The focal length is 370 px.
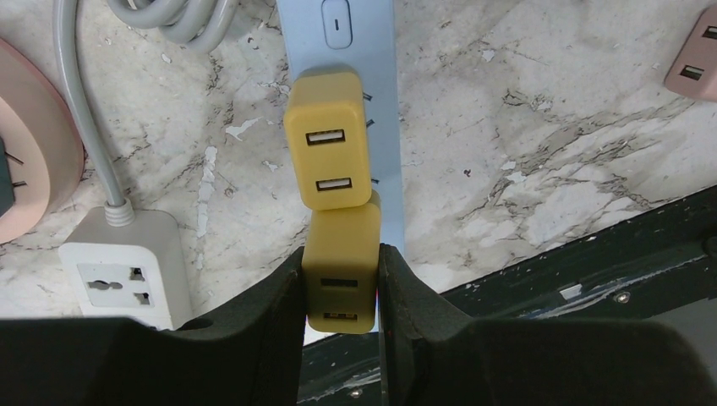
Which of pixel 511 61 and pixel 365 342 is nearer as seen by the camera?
pixel 511 61

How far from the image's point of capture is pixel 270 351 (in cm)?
7.4

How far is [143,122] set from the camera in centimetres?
18.3

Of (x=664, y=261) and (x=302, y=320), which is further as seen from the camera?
(x=664, y=261)

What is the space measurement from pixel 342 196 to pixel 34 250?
21.4 centimetres

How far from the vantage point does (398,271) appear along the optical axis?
11.0 cm

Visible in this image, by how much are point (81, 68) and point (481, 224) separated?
23.3 cm

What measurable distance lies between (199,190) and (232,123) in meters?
0.047

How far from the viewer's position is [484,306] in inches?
11.44

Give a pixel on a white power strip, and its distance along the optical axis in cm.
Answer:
[128, 275], 19.9 cm

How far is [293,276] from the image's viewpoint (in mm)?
106

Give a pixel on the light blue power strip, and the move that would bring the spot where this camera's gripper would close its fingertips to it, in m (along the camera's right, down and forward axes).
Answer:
[338, 42], offset (-0.002, -0.083, -0.005)

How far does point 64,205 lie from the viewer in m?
0.205

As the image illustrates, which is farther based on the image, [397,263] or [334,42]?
[334,42]

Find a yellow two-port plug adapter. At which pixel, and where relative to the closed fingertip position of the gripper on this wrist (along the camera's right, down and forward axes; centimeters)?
(341, 254), offset (0.1, -0.3, -2.9)

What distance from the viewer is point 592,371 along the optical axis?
32 mm

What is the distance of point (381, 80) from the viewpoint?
6.07 inches

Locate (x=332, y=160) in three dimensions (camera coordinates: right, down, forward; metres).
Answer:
(-0.010, -0.016, 0.123)

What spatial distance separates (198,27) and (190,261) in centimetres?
15.3

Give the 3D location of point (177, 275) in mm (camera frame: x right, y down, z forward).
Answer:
(-113, 41, 224)
